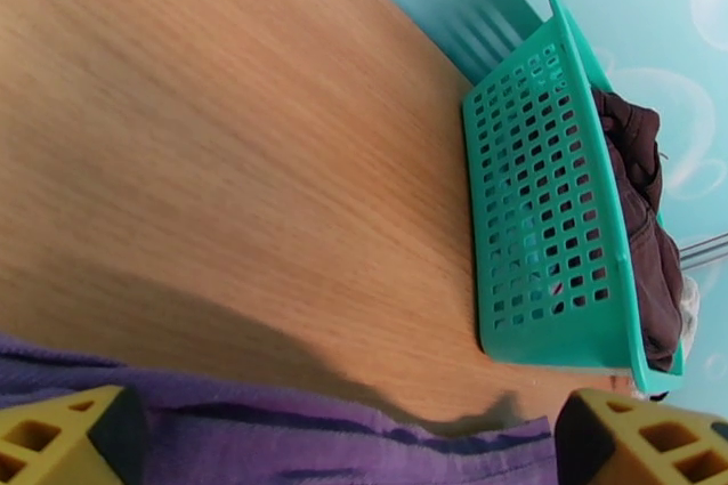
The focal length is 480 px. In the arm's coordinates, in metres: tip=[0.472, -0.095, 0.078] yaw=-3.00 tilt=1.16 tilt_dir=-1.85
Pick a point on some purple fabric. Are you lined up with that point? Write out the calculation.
Purple fabric: at (245, 459)
Spot straight below the gripper: (246, 424)
Gap right in the picture ~ 0.000 m
Gap up in the picture ~ -0.010 m
Picture right, in the arm's axes = (cos(yaw), sin(yaw)) = (cos(-3.00), sin(-3.00)) = (-0.990, -0.141)
Picture up, in the arm's axes = (-sin(yaw), cos(yaw)) = (0.141, -0.990)
Move = gap right * picture right + gap up * picture up = 0.000 * (-0.990, -0.141) + (-0.010) * (0.141, -0.990) = (-0.001, 0.010) m
Goal = tip + move = (0.472, -0.095) + (-0.001, 0.010) = (0.471, -0.085) m
Distance to move = sqrt((-0.001)**2 + 0.010**2) = 0.010 m
Lined up (within 0.02 m)? 0.010 < 0.02, so yes
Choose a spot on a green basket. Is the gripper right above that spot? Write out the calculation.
Green basket: at (552, 255)
Spot straight below the gripper: (246, 424)
Gap right in the picture ~ 0.164 m
Gap up in the picture ~ 0.088 m
Picture right, in the arm's axes = (cos(yaw), sin(yaw)) = (cos(-3.00), sin(-3.00)) = (-0.990, -0.141)
Picture up, in the arm's axes = (-sin(yaw), cos(yaw)) = (0.141, -0.990)
Move = gap right * picture right + gap up * picture up = 0.164 * (-0.990, -0.141) + 0.088 * (0.141, -0.990) = (-0.150, -0.110) m
Goal = tip + move = (0.472, -0.095) + (-0.150, -0.110) = (0.322, -0.205) m
Distance to move = sqrt((-0.150)**2 + (-0.110)**2) = 0.186 m
Lined up (within 0.02 m)? 0.186 >= 0.02, so no
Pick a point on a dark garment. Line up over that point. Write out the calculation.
Dark garment: at (629, 127)
Spot straight below the gripper: (246, 424)
Gap right in the picture ~ 0.270 m
Gap up in the picture ~ 0.207 m
Picture right, in the arm's axes = (cos(yaw), sin(yaw)) = (cos(-3.00), sin(-3.00)) = (-0.990, -0.141)
Picture up, in the arm's axes = (-sin(yaw), cos(yaw)) = (0.141, -0.990)
Move = gap right * picture right + gap up * picture up = 0.270 * (-0.990, -0.141) + 0.207 * (0.141, -0.990) = (-0.238, -0.243) m
Goal = tip + move = (0.472, -0.095) + (-0.238, -0.243) = (0.234, -0.338) m
Distance to move = sqrt((-0.238)**2 + (-0.243)**2) = 0.340 m
Lined up before moving (within 0.02 m)? 0.340 >= 0.02, so no
